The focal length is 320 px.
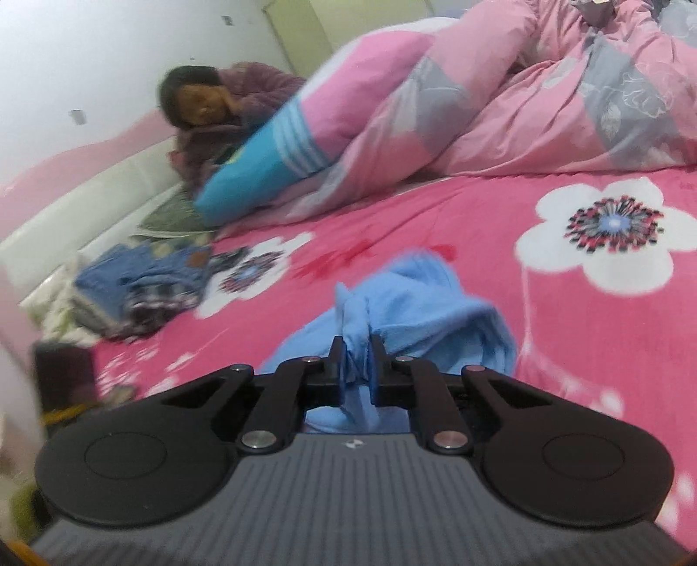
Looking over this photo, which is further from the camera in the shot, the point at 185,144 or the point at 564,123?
the point at 185,144

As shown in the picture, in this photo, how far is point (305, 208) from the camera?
0.69 m

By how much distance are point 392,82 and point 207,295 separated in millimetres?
570

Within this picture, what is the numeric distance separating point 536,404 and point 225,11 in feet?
7.58

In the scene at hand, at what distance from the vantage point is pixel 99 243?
81.5 cm

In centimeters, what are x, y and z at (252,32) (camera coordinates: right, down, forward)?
(-67.1, -156.1, 163.9)

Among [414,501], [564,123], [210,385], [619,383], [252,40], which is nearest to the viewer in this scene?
[414,501]

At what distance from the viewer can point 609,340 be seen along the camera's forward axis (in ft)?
0.61

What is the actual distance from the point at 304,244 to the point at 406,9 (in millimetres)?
1862

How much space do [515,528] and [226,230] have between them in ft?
3.00

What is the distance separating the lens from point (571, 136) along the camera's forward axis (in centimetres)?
38.6

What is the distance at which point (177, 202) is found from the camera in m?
0.98

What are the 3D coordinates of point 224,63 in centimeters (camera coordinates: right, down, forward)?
(-73.1, -116.2, 145.3)

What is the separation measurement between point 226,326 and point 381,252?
0.26m

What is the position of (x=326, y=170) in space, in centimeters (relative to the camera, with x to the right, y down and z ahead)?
(-6.0, -20.9, 66.5)

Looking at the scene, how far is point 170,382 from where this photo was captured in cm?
37.1

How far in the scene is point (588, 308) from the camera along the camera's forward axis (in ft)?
0.73

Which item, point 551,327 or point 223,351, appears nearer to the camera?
point 551,327

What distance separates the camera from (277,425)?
0.201 ft

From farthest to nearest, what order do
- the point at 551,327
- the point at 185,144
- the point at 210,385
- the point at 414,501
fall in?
the point at 185,144 > the point at 551,327 > the point at 210,385 > the point at 414,501

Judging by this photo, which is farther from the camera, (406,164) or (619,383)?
(406,164)

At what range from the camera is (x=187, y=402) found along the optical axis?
0.07 metres

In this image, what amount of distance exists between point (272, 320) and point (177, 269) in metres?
0.33
